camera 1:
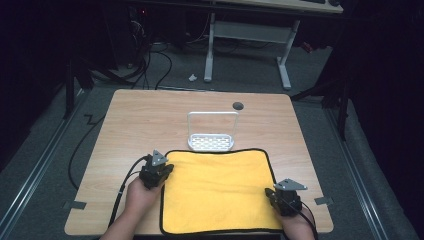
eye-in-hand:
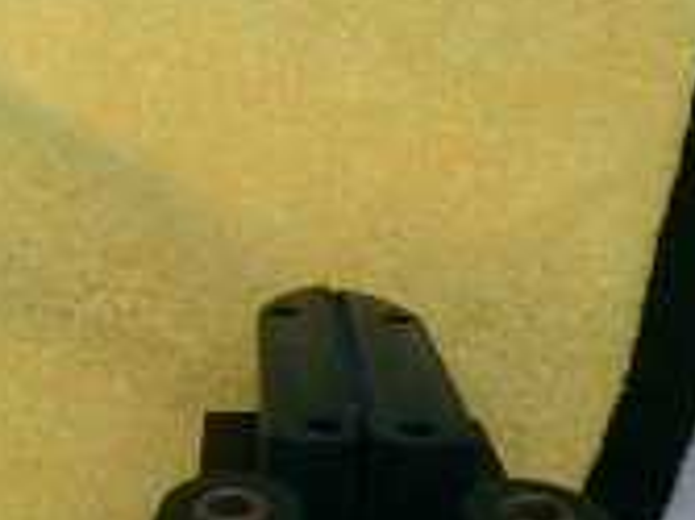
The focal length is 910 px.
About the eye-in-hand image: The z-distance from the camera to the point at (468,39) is 14.6 cm.
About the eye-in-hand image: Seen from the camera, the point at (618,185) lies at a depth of 13.6 cm.
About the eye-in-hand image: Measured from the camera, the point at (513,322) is 12.3 cm away.
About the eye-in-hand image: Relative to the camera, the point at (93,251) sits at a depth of 12.4 cm.
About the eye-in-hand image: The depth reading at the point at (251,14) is 14.6 cm.
